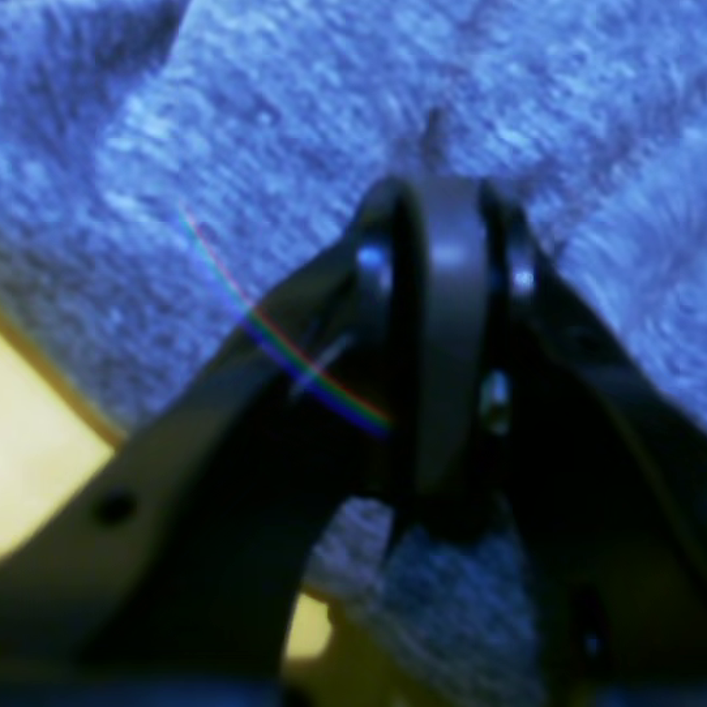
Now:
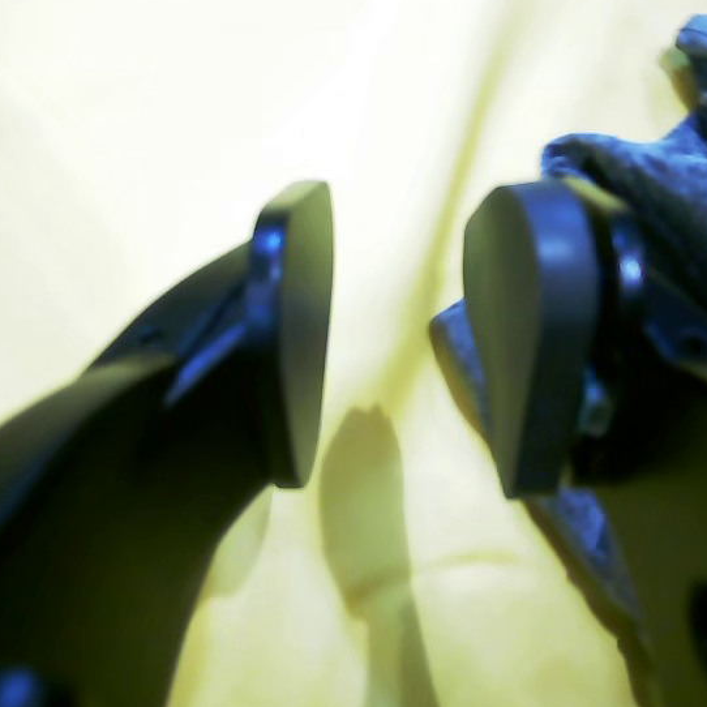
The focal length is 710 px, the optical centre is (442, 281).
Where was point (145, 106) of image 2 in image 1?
out of view
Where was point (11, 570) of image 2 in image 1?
on the gripper
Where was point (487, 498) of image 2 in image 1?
out of view
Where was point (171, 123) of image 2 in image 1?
out of view
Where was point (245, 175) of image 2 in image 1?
out of view
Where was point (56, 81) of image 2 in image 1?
out of view
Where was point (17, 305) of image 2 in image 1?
out of view
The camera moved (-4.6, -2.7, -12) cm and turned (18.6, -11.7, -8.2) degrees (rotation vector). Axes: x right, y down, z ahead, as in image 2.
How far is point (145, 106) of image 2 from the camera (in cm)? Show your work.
Same point in image 1: out of view, so can't triangulate
Depth by eye ≈ 19.0 cm
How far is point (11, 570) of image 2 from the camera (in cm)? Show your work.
Same point in image 1: it moves with the camera, so can't triangulate
Depth by eye ≈ 5.5 cm
